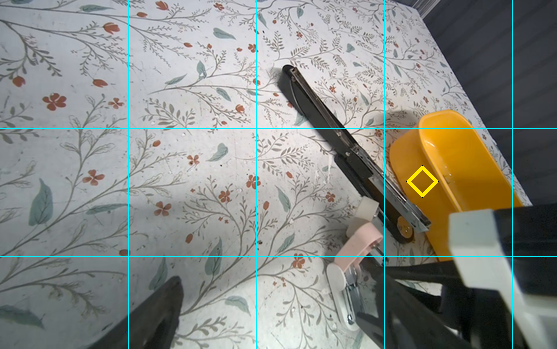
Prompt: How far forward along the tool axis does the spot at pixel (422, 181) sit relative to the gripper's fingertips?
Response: around 17.6 centimetres

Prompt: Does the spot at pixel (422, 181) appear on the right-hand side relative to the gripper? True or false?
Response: true

